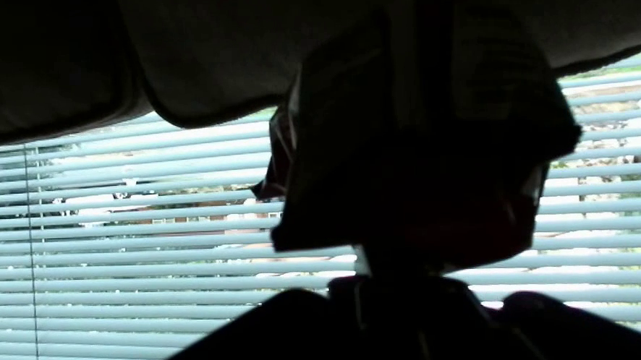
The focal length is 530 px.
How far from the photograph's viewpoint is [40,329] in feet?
2.35

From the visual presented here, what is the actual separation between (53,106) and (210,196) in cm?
31.2

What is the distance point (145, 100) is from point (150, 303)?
388mm

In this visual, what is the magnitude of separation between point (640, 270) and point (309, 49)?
472 mm

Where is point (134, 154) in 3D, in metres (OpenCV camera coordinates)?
(-0.244, -0.034, 0.683)

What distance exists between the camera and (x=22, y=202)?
720mm

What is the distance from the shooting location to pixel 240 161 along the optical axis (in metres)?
0.65

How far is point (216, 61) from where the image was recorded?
319mm

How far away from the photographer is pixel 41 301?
0.71 m

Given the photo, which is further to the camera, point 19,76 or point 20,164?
point 20,164

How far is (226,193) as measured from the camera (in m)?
0.66

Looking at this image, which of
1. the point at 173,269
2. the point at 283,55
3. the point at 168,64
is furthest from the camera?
the point at 173,269

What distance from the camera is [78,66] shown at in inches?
13.53

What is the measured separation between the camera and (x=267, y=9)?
27.7 centimetres

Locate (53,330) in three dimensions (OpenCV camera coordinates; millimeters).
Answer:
(-375, 211, 711)

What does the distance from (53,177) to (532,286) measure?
62.3 cm

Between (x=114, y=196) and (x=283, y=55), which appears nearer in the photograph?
(x=283, y=55)

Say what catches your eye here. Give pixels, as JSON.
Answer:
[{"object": "packet", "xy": [430, 149]}]
